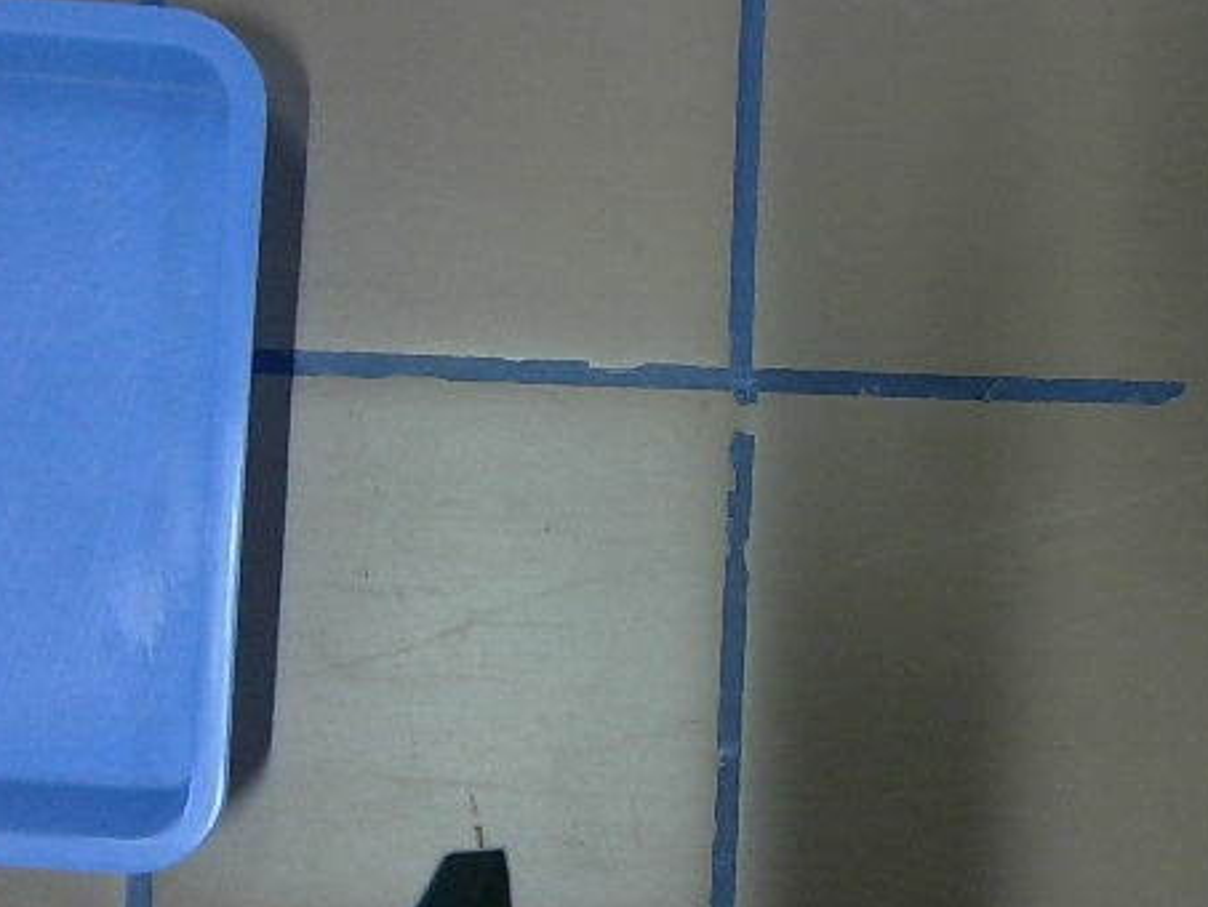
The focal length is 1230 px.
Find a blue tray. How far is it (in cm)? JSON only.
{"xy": [92, 129], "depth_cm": 48.7}
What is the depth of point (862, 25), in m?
0.503
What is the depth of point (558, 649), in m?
0.511
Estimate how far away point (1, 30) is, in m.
0.464
